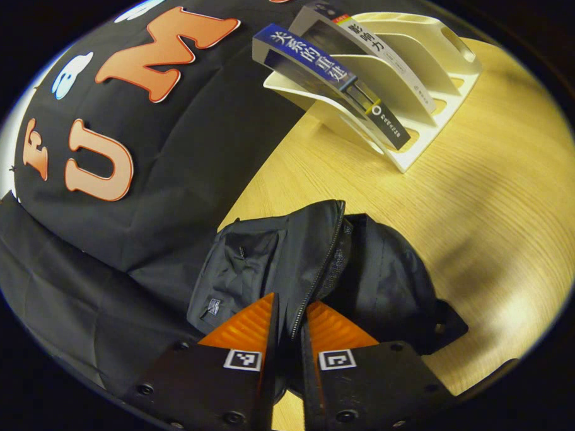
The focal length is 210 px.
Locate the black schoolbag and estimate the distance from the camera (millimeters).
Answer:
[379,281], 159 millimeters

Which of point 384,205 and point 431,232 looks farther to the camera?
point 384,205

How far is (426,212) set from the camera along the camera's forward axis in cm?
18.6

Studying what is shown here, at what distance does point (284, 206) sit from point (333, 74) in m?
0.312

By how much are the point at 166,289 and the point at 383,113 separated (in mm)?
1084

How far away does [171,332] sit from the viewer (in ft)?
2.204

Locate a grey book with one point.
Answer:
[386, 55]

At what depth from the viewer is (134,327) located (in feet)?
1.785

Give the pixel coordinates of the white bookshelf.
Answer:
(436, 61)

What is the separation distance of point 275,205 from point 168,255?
0.634 metres

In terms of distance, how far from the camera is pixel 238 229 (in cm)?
43.7

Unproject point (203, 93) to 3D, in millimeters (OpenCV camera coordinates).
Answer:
(-230, -388, 430)

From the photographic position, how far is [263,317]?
10.2cm

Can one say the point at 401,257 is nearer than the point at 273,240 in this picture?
Yes

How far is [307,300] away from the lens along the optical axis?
0.120 meters

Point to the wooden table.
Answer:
[480, 193]

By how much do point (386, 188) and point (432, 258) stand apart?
0.407 feet

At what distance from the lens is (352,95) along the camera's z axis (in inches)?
7.28

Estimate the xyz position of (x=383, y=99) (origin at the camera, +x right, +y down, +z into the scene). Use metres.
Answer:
(0.140, -0.190, 0.223)

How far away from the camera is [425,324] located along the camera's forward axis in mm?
113

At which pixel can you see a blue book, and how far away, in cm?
(316, 67), 15.8 cm

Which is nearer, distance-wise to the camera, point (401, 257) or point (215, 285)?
point (401, 257)
